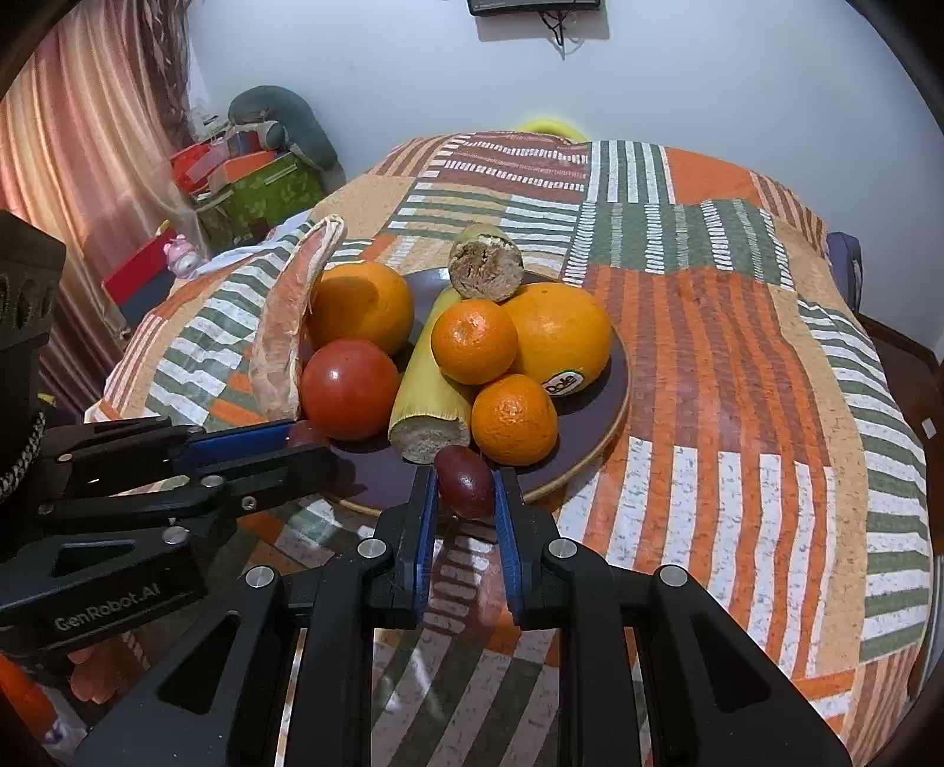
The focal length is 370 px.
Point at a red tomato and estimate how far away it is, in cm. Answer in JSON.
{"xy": [348, 382], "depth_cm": 15.1}
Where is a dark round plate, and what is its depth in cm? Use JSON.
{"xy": [375, 480], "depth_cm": 15.4}
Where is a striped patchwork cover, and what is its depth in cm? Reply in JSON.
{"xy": [765, 464], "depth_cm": 12.7}
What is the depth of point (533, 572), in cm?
7.2
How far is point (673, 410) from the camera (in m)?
0.162
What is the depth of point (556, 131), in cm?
91.8
